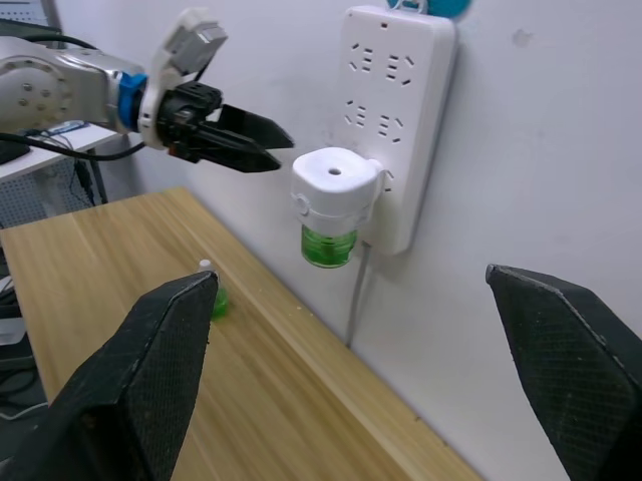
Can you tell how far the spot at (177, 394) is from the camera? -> I'd estimate 7.4 centimetres.
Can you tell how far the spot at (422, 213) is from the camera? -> I'd estimate 34.6 centimetres.
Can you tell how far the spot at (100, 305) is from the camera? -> I'd estimate 51.5 centimetres.
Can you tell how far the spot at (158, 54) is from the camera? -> I'd estimate 31.4 centimetres.
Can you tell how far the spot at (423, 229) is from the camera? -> I'd estimate 35.2 centimetres.
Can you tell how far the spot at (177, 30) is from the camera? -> I'd estimate 30.2 centimetres.
